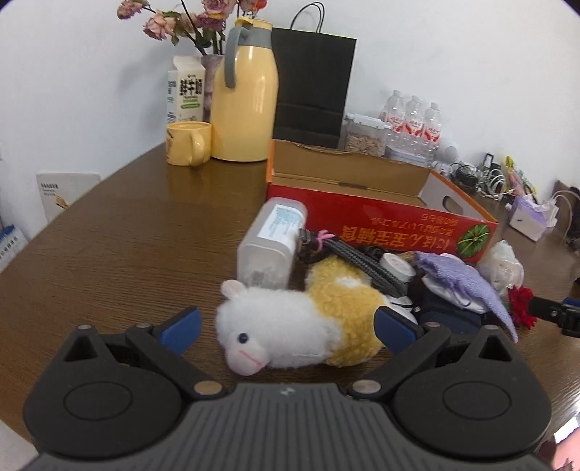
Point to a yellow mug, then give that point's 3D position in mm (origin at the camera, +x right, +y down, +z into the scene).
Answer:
(187, 143), at (-192, -187, 468)

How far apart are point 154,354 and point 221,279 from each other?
0.180 m

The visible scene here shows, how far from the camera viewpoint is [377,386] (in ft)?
0.199

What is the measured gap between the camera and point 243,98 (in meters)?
0.474

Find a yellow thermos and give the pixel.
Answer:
(245, 98)

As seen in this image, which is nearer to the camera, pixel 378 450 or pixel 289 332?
pixel 378 450

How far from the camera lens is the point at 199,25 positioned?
0.434 meters

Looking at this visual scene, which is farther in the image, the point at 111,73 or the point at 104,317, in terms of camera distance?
the point at 111,73

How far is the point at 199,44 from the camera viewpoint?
508mm

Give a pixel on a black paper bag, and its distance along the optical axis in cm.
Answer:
[312,83], 58.1 cm

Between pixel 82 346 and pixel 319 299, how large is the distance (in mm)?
138

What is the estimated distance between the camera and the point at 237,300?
0.564 feet

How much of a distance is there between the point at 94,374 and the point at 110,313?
0.170 meters

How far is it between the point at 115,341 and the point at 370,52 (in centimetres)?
83.9

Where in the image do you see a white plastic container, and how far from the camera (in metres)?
[272, 250], 0.198 metres

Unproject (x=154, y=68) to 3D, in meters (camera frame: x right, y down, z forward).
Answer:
(-0.410, -0.534, 0.633)

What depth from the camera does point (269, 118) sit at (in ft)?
1.753

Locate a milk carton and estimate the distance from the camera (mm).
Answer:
(185,92), 530 mm

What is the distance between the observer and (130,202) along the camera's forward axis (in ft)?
1.161

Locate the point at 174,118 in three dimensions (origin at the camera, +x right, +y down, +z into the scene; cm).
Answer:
(-27.2, -29.5, 56.1)

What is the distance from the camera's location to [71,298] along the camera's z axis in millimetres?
191

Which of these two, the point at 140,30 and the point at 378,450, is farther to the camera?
the point at 140,30

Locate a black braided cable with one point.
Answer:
(359, 261)
